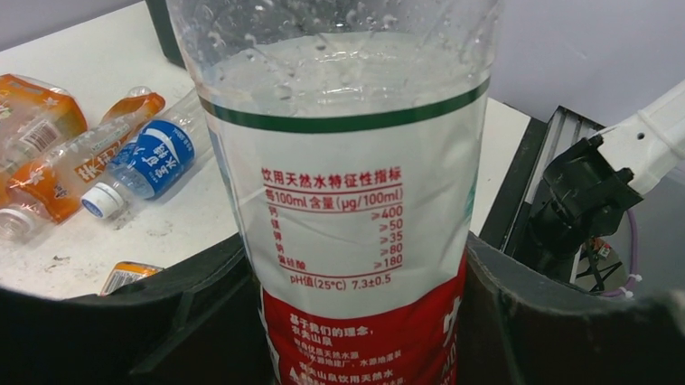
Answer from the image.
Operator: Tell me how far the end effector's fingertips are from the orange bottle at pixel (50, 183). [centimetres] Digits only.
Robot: 38.7
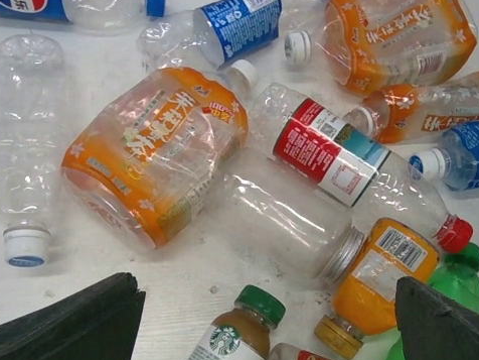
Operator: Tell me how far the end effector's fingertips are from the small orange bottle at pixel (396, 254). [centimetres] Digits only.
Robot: 21.6
